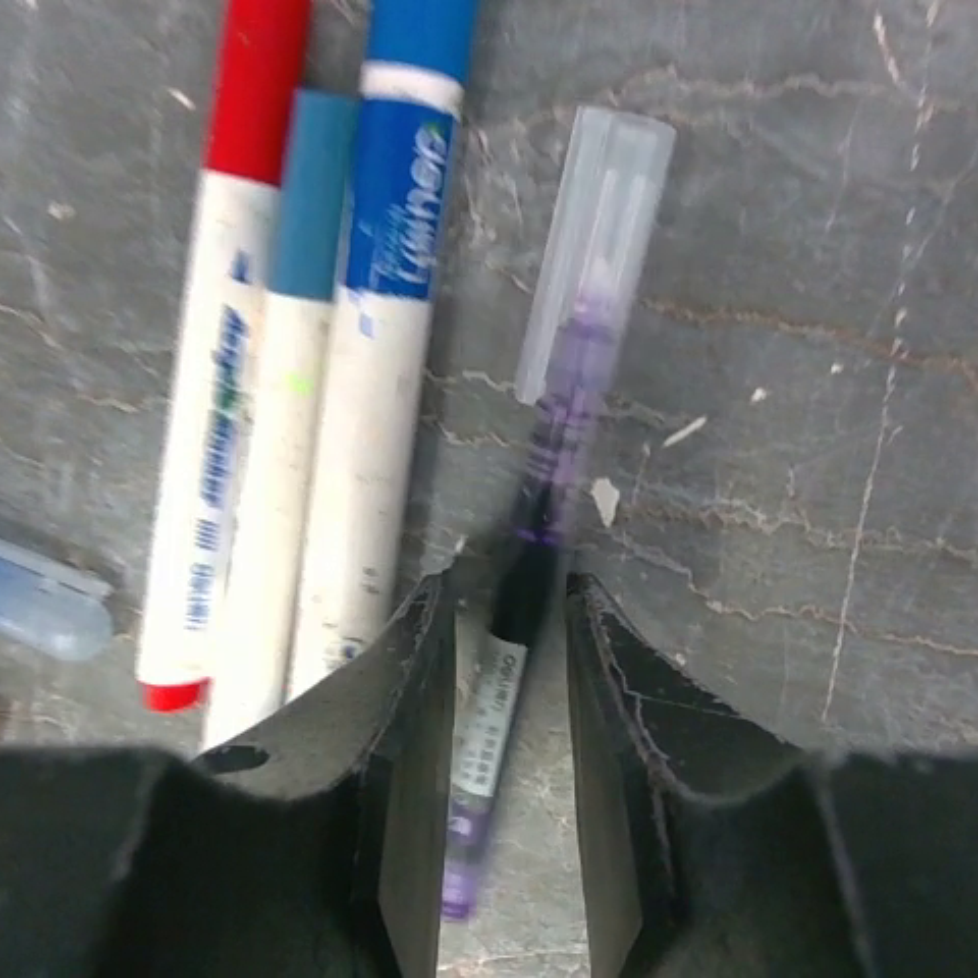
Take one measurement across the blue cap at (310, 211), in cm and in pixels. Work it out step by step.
Real span ≈ 3.0 cm
Opposite edges: (298, 296), (327, 94)
Span in the image = √((327 - 298)² + (296 - 94)²) = 204 px
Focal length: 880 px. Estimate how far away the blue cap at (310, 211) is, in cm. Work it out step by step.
Depth = focal length · real span / span in the image = 880 · 3.0 / 204 = 12.9 cm
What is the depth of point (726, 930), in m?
0.047
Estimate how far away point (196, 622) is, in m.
0.150
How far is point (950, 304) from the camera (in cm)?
13.7
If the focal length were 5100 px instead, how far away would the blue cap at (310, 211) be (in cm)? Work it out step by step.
Depth = focal length · real span / span in the image = 5100 · 3.0 / 204 = 75.0 cm
